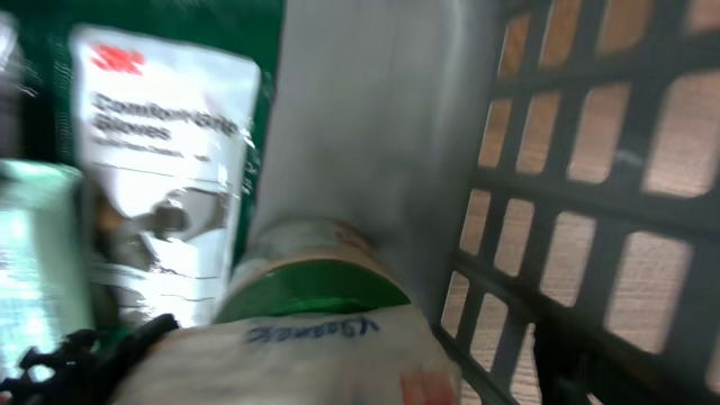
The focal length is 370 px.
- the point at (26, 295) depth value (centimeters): 11.0
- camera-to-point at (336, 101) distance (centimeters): 14.9
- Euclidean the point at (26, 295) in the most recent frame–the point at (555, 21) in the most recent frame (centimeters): 18.6
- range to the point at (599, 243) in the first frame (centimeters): 9.6
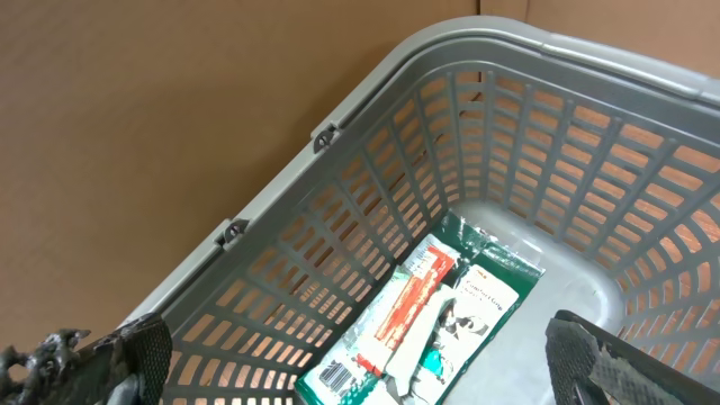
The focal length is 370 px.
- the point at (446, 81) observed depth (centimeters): 31.7
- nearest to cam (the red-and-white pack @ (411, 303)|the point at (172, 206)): point at (172, 206)
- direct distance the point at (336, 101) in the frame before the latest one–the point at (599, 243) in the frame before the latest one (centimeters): 10.4
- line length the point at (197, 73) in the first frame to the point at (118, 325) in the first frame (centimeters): 10.3
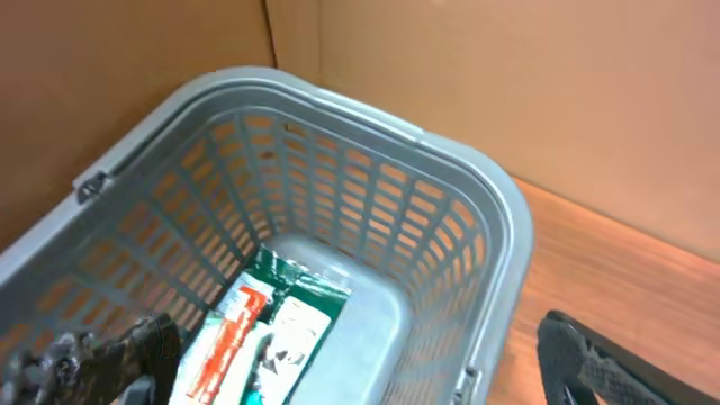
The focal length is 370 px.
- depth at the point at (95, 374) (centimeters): 6.5
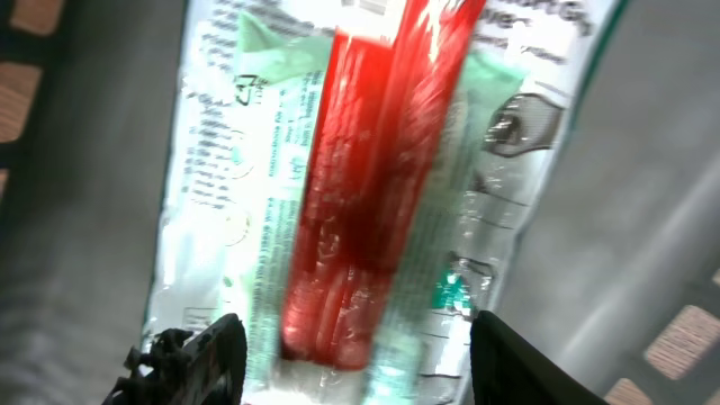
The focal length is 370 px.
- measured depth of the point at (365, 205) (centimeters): 10.4
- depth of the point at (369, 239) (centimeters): 10.7
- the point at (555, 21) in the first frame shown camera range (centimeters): 11.7
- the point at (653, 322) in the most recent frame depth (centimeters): 13.4
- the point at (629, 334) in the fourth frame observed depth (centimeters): 13.8
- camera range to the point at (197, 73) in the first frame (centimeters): 13.4
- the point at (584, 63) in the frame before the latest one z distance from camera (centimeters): 42.9
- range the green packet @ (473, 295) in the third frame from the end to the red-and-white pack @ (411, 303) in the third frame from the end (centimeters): 7.7
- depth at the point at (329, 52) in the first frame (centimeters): 14.5
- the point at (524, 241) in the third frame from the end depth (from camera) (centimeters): 44.3
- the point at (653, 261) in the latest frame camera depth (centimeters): 13.7
